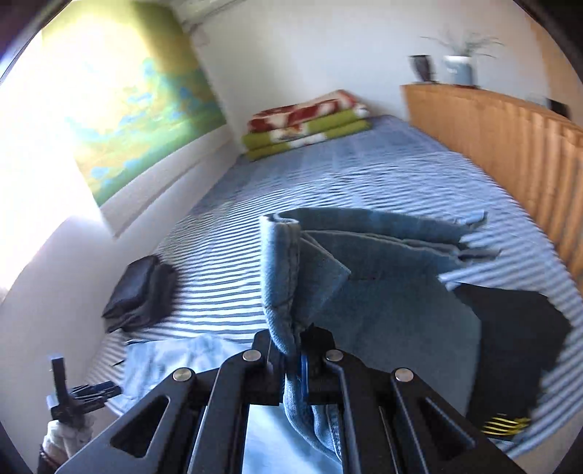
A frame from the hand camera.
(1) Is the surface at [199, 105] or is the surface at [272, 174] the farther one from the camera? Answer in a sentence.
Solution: Of the pair the surface at [199, 105] and the surface at [272, 174], the one farther out is the surface at [199, 105].
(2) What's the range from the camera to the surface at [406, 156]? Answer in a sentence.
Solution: The camera is separated from the surface at [406, 156] by 77.5 centimetres.
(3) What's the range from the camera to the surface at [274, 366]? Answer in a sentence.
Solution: Measured from the camera, the surface at [274, 366] is 7.7 centimetres away.
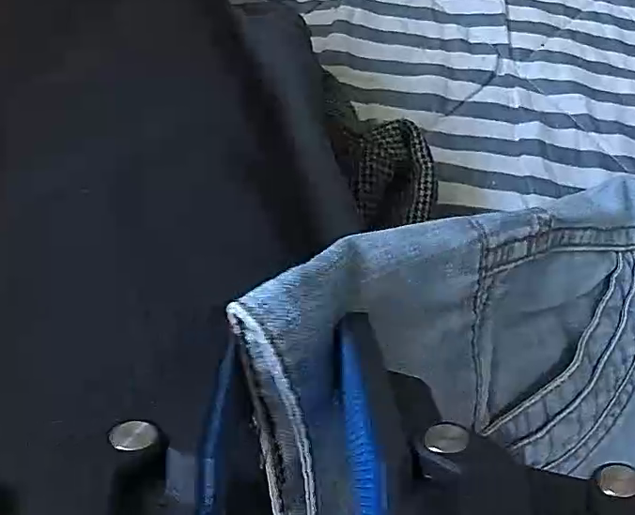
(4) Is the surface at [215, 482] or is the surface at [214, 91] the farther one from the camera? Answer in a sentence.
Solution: Of the pair the surface at [215, 482] and the surface at [214, 91], the one farther out is the surface at [214, 91].
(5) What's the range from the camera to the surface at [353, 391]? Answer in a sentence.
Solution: The camera is separated from the surface at [353, 391] by 9.7 centimetres.
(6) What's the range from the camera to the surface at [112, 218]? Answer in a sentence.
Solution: Measured from the camera, the surface at [112, 218] is 15.9 centimetres away.
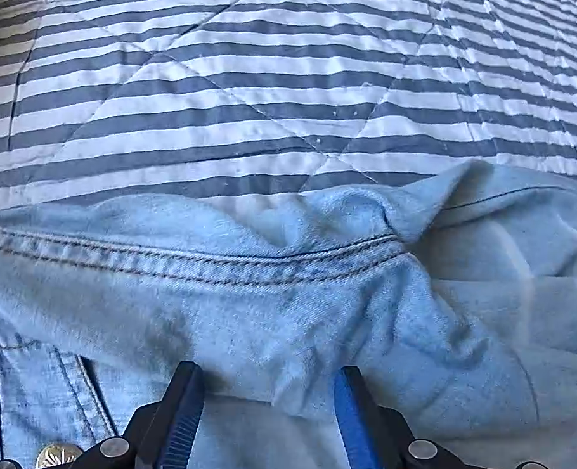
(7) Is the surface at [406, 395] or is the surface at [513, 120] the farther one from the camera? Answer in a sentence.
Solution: Of the pair the surface at [406, 395] and the surface at [513, 120], the one farther out is the surface at [513, 120].
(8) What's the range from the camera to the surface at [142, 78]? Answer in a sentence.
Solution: The camera is separated from the surface at [142, 78] by 18.2 centimetres.
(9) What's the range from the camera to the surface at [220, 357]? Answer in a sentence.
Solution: Measured from the camera, the surface at [220, 357] is 12.3 centimetres away.
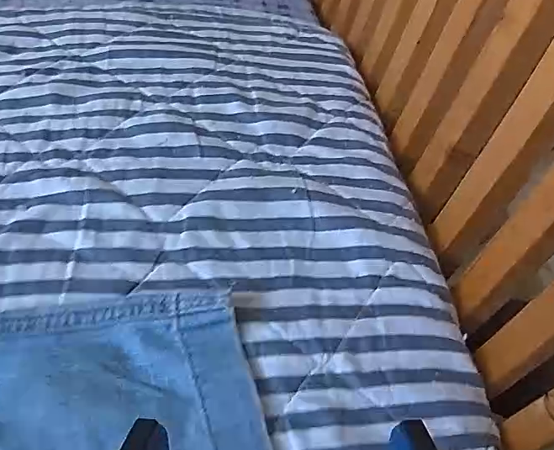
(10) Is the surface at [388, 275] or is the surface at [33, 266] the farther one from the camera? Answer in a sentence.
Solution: Of the pair the surface at [388, 275] and the surface at [33, 266], the one farther out is the surface at [388, 275].
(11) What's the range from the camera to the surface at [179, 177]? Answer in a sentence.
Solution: The camera is separated from the surface at [179, 177] by 34.8 centimetres.
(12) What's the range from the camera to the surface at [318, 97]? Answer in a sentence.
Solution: Measured from the camera, the surface at [318, 97] is 42.8 centimetres away.
